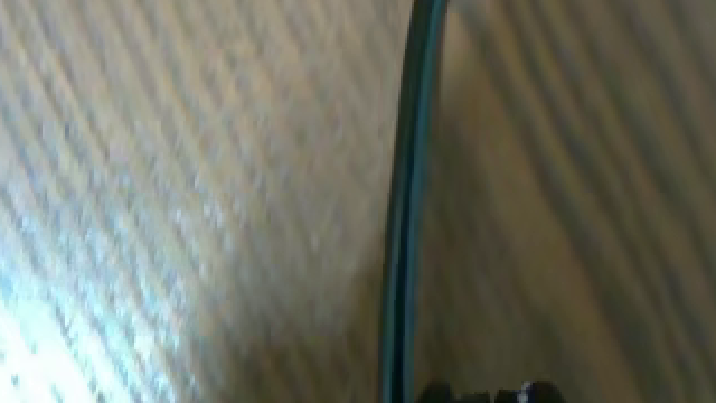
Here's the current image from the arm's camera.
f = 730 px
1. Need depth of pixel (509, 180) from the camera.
roughly 118 millimeters
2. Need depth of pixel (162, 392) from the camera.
roughly 110 millimeters
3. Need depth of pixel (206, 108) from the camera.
roughly 112 millimeters
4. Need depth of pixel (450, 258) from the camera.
roughly 116 millimeters
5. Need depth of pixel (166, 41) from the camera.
roughly 111 millimeters
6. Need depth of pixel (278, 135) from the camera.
roughly 113 millimeters
